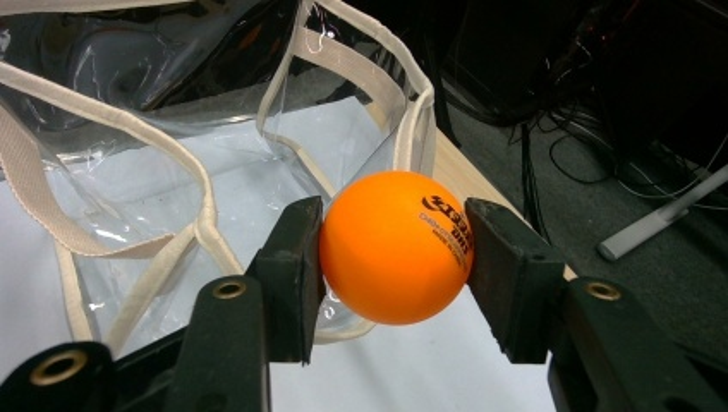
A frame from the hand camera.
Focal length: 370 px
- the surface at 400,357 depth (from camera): 12 inches.
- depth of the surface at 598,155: 62 inches.
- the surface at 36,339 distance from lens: 11 inches.
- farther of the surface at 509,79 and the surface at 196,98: The surface at 509,79.
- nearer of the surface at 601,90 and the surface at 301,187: The surface at 301,187.
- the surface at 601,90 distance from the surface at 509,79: 18 inches.
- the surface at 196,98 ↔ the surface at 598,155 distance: 67 inches.
